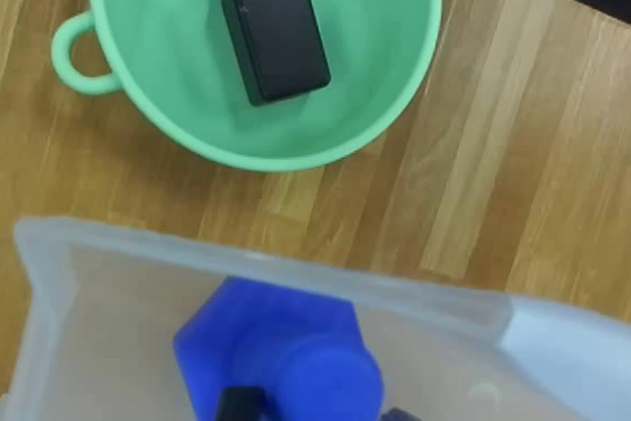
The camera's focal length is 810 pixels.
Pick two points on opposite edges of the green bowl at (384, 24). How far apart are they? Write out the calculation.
True span ≈ 17.1 cm
Opposite edges: (50, 43), (436, 43)
Apparent span = 436 - 50 = 386 px
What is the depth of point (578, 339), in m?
0.154
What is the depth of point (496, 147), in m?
0.457
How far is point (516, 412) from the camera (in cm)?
22.9
